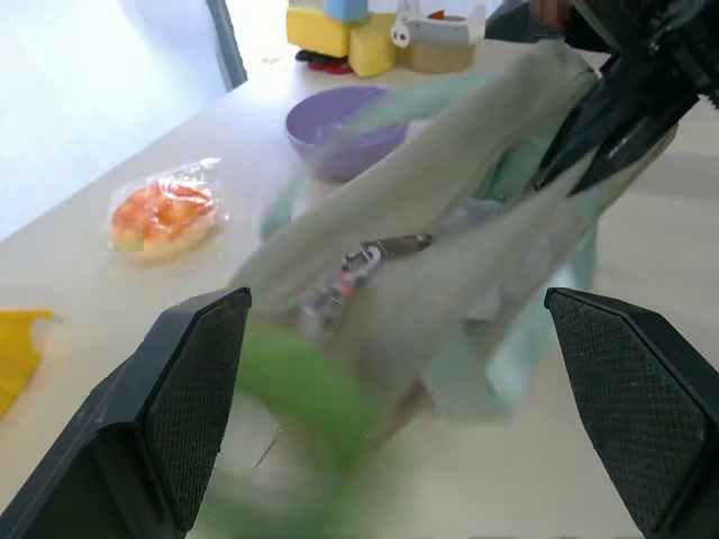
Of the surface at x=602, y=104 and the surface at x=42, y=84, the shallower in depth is the surface at x=602, y=104.
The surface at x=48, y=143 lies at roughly 74.8 cm from the camera.
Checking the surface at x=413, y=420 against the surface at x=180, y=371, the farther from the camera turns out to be the surface at x=413, y=420.
